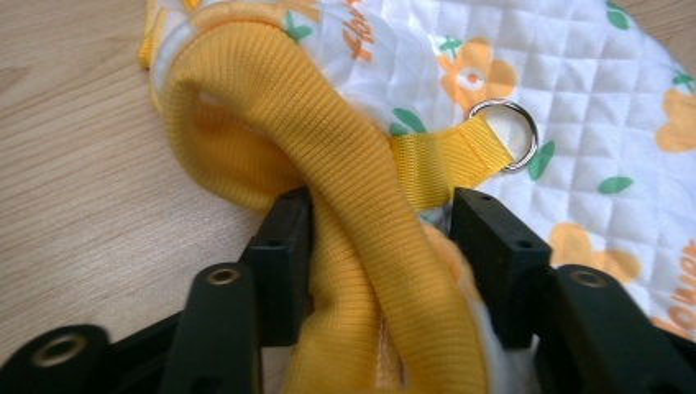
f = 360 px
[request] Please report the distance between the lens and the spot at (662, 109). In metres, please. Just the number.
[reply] 0.107
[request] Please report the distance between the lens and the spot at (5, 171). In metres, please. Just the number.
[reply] 0.110
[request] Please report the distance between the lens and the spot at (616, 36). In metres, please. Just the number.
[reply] 0.111
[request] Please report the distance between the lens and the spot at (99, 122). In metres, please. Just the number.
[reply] 0.119
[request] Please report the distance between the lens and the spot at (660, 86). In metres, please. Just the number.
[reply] 0.107
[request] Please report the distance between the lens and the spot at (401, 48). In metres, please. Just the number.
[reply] 0.099
